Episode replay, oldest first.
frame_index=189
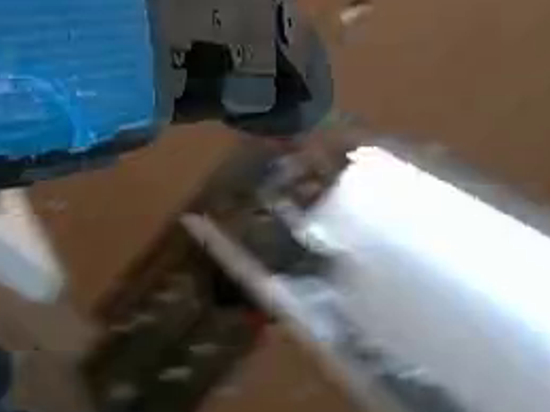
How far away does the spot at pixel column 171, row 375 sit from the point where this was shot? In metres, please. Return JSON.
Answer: {"result_m": 2.8}
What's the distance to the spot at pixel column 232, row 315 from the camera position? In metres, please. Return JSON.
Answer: {"result_m": 2.8}
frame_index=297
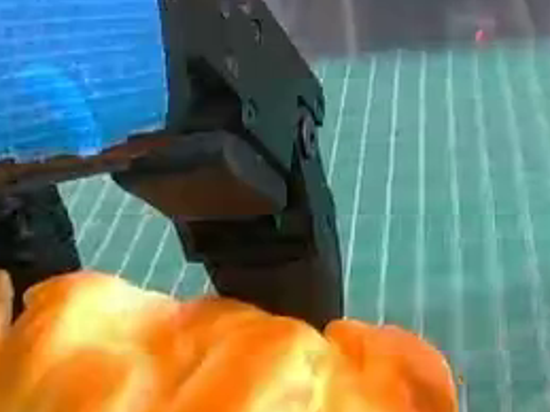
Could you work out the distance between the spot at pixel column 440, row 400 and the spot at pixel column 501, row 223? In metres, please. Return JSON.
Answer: {"result_m": 0.1}
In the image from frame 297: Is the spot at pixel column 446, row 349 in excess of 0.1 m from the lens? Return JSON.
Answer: {"result": true}
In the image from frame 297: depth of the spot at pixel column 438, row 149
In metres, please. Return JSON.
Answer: {"result_m": 0.3}
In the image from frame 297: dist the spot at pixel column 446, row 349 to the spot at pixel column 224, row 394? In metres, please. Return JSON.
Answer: {"result_m": 0.1}
